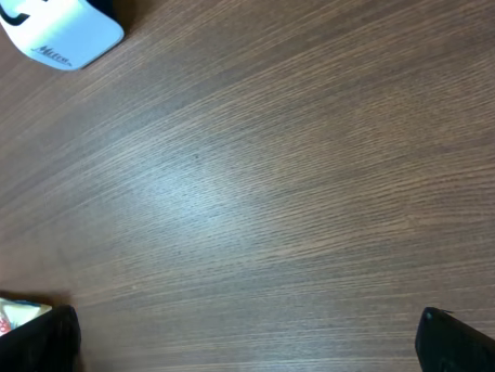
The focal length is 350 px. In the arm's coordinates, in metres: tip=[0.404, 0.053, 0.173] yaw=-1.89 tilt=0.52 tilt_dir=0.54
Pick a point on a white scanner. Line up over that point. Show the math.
White scanner: pixel (64, 31)
Going straight down, the gripper lands at: (347, 219)
Error right in the image ≈ -0.232 m
Error up in the image ≈ 0.153 m
Image right, in the arm's axes = (cos(yaw), sin(yaw)) = (cos(-1.89), sin(-1.89)) = (-0.314, -0.949)
Image up, in the arm's axes = (-sin(yaw), cos(yaw)) = (0.949, -0.314)
Move = error right × image right + error up × image up = -0.232 × (-0.314, -0.949) + 0.153 × (0.949, -0.314) = (0.218, 0.172) m
Target = tip + move = (0.404, 0.053) + (0.218, 0.172) = (0.622, 0.225) m
Length of the move = √(0.218² + 0.172²) = 0.278 m
Already lined up (within 0.02 m)? 0.278 ≥ 0.02, so no
